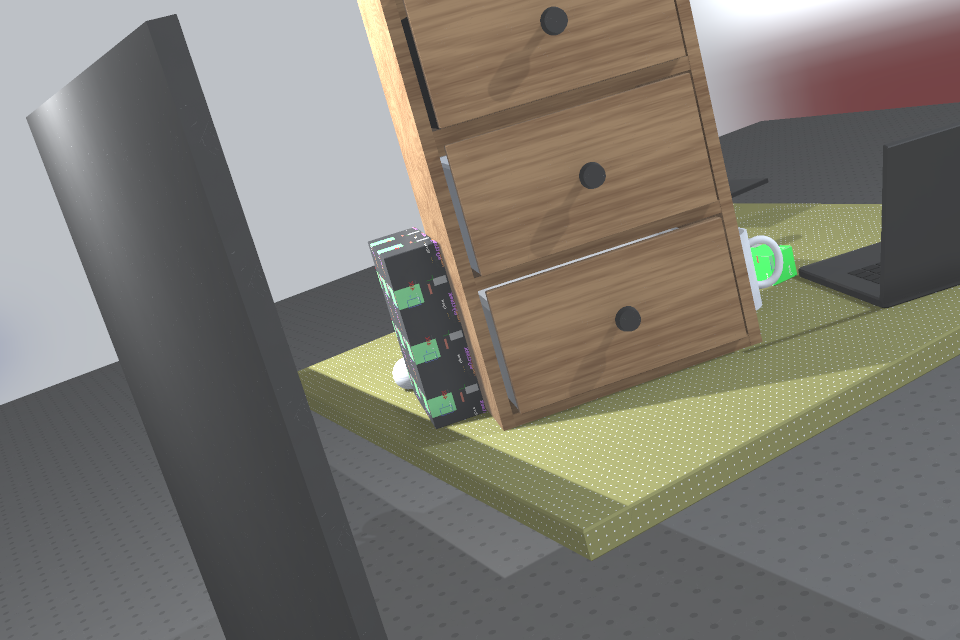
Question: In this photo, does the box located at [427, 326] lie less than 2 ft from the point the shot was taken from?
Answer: No

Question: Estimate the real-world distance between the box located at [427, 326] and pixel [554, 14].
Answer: Approximately 1.2 ft

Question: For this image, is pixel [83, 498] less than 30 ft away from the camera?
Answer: Yes

